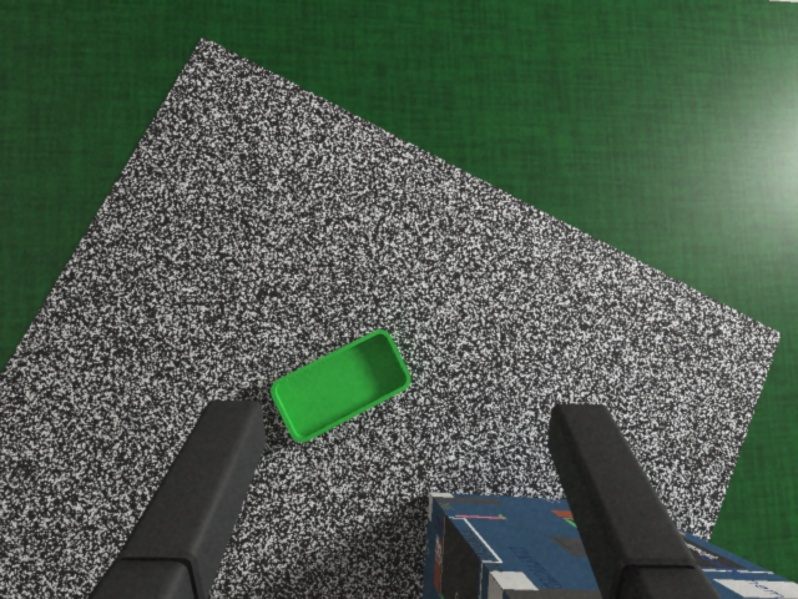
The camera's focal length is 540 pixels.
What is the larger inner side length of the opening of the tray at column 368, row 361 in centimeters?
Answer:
6.3 centimeters
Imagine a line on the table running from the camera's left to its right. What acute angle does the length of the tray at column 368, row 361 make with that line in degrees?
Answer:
27 degrees
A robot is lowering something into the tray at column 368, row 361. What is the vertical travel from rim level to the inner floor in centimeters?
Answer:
0.8 centimeters
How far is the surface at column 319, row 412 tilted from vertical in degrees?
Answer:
90 degrees
